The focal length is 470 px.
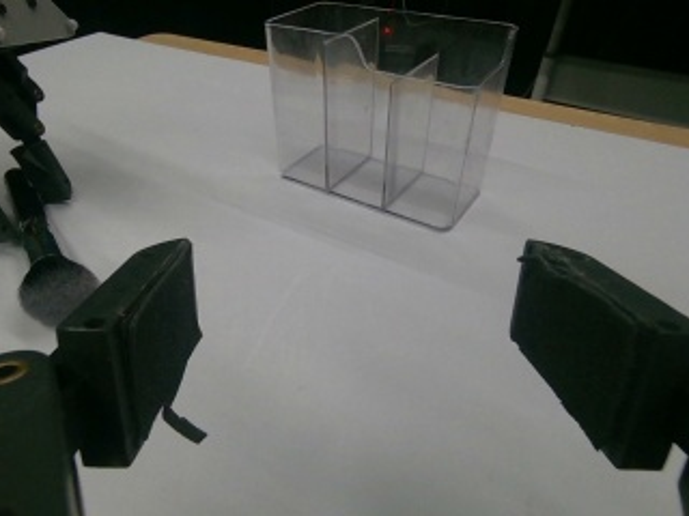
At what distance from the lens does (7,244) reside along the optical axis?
0.871 ft

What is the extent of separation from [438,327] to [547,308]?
0.441 ft

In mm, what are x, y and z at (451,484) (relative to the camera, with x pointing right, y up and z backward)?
(37, -81, -168)

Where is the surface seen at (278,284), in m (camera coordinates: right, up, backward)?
(-0.035, -0.014, -0.244)

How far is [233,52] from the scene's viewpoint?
1.996ft

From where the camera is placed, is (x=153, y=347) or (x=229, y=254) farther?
(x=229, y=254)

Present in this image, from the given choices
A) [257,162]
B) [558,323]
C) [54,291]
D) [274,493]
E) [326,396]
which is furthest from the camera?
[257,162]

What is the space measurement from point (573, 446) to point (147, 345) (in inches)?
6.63

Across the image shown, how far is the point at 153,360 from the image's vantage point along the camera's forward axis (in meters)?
0.074

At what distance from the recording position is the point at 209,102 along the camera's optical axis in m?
0.433

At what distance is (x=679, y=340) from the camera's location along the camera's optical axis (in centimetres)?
7.0

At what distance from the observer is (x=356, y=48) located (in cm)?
24.0

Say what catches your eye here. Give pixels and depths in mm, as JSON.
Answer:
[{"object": "brush", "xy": [44, 274], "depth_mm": 214}]

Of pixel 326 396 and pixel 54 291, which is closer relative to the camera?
pixel 326 396

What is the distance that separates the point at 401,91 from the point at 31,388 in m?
0.219

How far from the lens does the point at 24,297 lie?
20.9 centimetres

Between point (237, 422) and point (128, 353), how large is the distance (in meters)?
0.129

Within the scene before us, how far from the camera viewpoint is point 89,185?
0.317 meters
